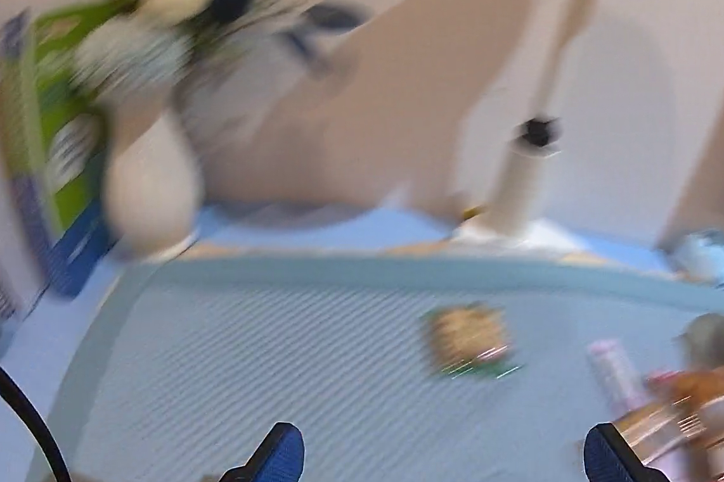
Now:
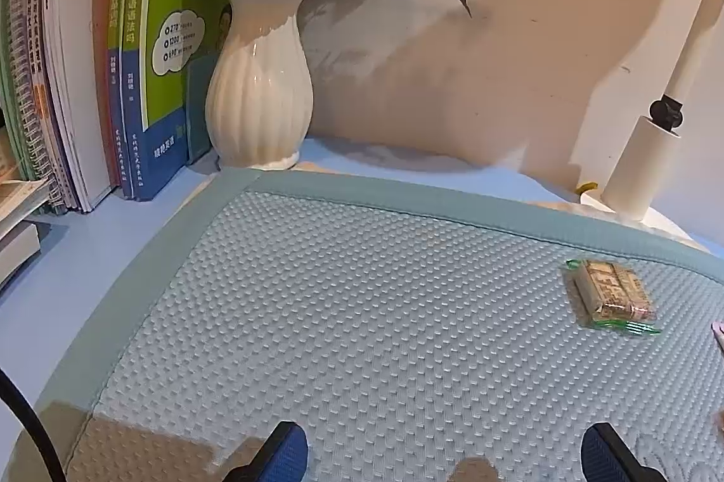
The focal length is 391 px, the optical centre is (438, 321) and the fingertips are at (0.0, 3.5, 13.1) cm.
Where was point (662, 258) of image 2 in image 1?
[535, 285]
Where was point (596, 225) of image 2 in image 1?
[462, 266]
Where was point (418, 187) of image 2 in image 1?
[295, 258]
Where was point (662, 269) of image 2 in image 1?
[534, 297]
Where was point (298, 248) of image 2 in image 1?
[199, 335]
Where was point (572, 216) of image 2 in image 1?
[437, 262]
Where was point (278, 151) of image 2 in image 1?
[177, 232]
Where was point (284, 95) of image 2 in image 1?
[172, 182]
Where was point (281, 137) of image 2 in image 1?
[177, 220]
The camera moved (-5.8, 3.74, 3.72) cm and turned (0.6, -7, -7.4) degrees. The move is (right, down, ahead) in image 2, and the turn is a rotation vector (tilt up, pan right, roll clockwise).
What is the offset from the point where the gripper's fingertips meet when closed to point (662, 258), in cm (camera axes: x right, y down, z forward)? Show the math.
In image 1: (535, 285)
Lens distortion: too large to triangulate
Estimated depth ≈ 28.0 cm
Right of the camera ≈ 18.4 cm
Down from the camera ≈ -5.2 cm
Offset = (right, down, depth) - fingertips = (18.4, -5.2, 28.0) - (0.0, 3.5, 13.1) = (18.4, -8.7, 14.9) cm
Between the fingers? no
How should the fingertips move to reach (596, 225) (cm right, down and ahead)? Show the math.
In image 1: (462, 266)
Lens distortion: too large to triangulate
Estimated depth ≈ 28.7 cm
Right of the camera ≈ 12.7 cm
Down from the camera ≈ -7.6 cm
Offset = (right, down, depth) - fingertips = (12.7, -7.6, 28.7) - (0.0, 3.5, 13.1) = (12.7, -11.1, 15.6) cm
Between the fingers? no
